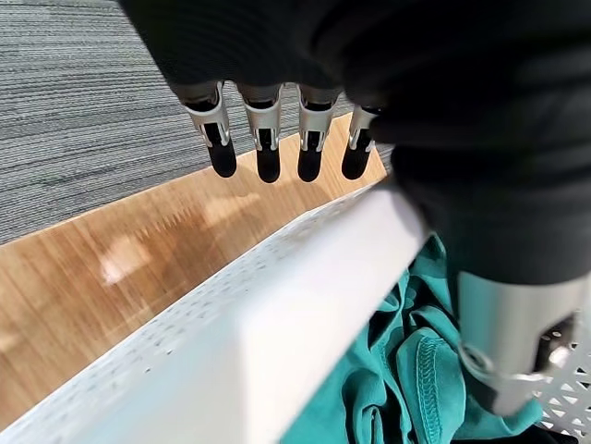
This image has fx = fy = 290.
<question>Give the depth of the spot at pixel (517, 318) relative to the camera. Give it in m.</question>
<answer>Close to 0.072 metres.</answer>
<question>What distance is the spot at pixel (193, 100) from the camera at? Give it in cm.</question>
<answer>The spot at pixel (193, 100) sits about 10.5 centimetres away.</answer>
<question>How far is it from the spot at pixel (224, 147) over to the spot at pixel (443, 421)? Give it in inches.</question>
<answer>Somewhere around 7.5 inches.</answer>
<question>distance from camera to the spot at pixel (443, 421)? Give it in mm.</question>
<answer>Depth: 159 millimetres.</answer>
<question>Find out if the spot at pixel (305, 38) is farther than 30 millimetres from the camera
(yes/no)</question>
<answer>Yes.</answer>
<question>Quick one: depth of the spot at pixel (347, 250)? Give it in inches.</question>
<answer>Its depth is about 2.7 inches.</answer>
